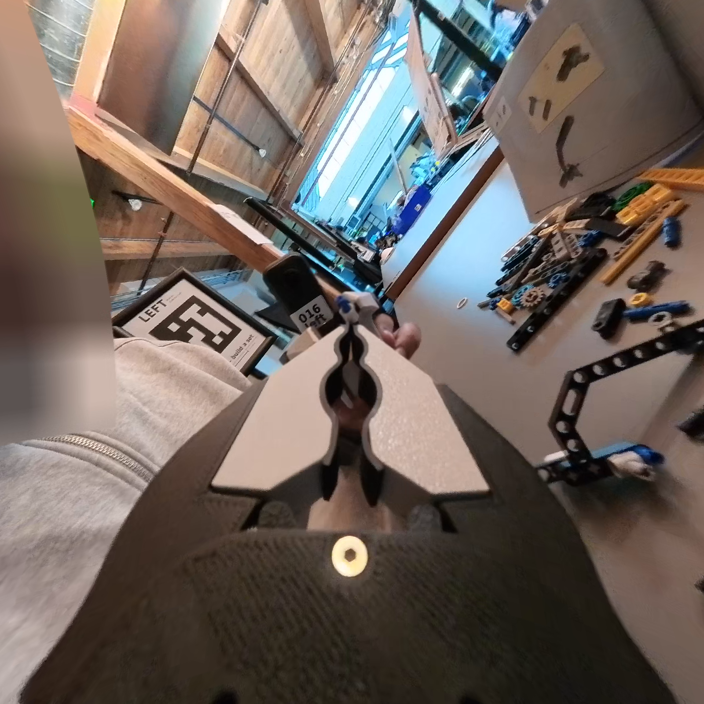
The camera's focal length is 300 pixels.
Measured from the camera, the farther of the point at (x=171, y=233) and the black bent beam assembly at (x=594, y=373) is the point at (x=171, y=233).
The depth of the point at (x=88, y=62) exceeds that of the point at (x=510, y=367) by 1590 mm.
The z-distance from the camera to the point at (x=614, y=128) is 205 mm.
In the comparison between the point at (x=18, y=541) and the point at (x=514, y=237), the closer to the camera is the point at (x=18, y=541).
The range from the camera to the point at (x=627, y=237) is 191 mm.
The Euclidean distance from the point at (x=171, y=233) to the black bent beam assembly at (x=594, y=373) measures 5234 mm.
